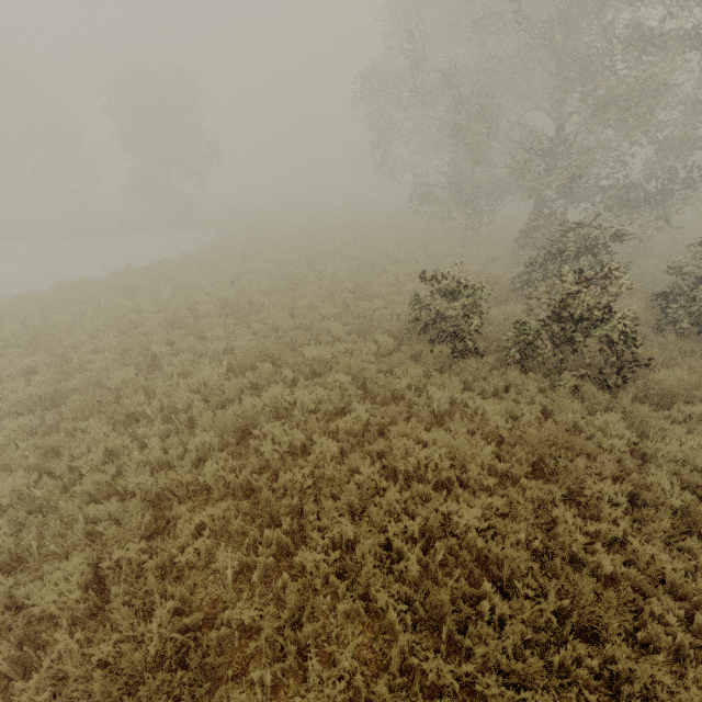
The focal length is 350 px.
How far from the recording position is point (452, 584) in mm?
4270

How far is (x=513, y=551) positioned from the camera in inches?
172

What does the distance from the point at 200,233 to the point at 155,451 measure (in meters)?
25.7

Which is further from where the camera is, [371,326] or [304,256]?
[304,256]

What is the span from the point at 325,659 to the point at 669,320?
1204 cm

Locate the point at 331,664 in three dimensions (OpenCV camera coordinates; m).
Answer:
(-0.21, 3.46, 3.88)

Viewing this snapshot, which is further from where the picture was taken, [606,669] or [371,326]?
[371,326]

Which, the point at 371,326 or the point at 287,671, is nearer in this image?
the point at 287,671

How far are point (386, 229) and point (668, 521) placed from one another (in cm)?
2213

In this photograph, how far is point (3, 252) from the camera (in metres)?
23.1

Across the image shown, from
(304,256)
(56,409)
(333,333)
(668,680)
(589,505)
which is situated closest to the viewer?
(668,680)

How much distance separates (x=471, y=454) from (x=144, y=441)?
20.5 feet

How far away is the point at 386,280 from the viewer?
583 inches

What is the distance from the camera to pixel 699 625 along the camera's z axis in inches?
157

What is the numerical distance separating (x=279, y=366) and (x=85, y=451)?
14.6 feet

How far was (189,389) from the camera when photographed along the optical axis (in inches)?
322

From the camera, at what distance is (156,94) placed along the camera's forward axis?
26750 millimetres

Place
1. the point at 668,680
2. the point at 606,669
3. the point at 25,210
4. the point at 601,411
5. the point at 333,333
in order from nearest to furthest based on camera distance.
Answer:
the point at 668,680, the point at 606,669, the point at 601,411, the point at 333,333, the point at 25,210

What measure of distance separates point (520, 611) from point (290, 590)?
272cm

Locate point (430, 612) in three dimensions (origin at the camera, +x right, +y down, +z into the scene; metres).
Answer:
(0.89, 2.93, 3.93)

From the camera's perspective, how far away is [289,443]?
21.3 feet

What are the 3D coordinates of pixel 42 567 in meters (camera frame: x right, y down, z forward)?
(-4.29, 3.01, 4.87)

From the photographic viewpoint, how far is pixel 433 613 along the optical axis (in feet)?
13.1
